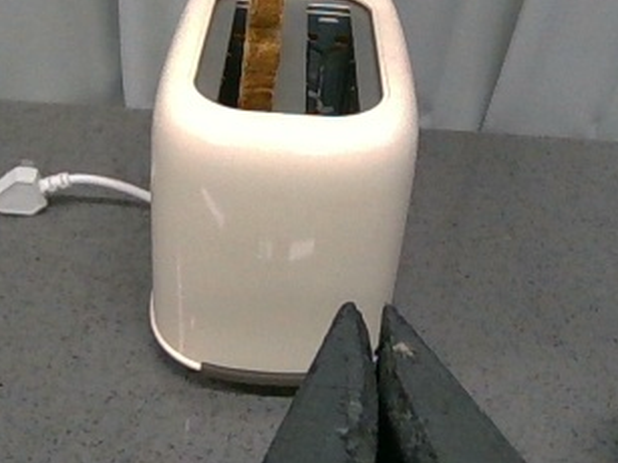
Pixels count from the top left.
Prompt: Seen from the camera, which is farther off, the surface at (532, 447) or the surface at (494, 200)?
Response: the surface at (494, 200)

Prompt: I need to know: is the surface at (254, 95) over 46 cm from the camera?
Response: nope

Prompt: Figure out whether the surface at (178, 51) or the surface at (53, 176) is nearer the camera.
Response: the surface at (178, 51)

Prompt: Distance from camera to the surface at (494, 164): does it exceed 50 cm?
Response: yep

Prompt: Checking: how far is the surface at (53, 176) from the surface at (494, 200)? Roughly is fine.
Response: approximately 32 cm

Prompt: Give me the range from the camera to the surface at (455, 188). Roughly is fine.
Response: approximately 62 cm

